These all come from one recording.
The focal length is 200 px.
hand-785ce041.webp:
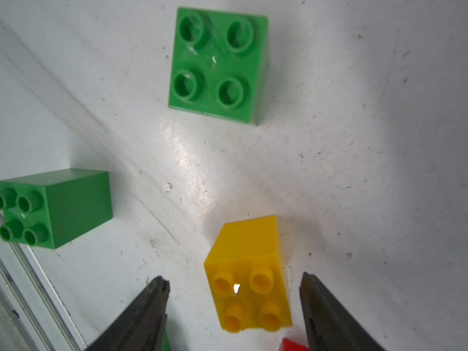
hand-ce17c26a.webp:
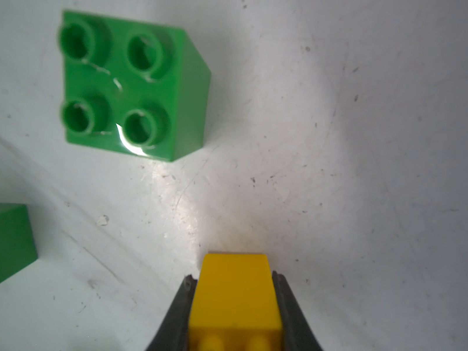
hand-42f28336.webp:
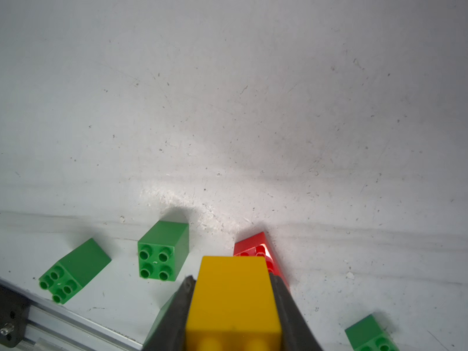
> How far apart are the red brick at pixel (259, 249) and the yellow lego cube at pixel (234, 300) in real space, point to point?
10.6 cm.
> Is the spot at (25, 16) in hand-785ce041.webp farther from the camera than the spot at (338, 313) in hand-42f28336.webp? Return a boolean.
False
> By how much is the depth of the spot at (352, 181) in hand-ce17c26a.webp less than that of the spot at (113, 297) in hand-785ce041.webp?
5.9 cm.
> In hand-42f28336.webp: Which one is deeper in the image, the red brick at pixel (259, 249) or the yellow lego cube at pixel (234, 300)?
The red brick.
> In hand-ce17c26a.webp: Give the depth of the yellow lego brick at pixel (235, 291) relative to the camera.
7.7 cm.
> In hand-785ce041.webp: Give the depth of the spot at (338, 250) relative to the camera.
11.0 cm.
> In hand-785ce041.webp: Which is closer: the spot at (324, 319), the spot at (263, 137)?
The spot at (324, 319).
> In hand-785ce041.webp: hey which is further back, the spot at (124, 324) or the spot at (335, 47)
The spot at (335, 47).
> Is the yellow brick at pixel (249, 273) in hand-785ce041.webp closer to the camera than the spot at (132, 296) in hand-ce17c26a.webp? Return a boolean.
True
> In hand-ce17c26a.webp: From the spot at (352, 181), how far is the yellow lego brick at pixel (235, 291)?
6.7 cm.
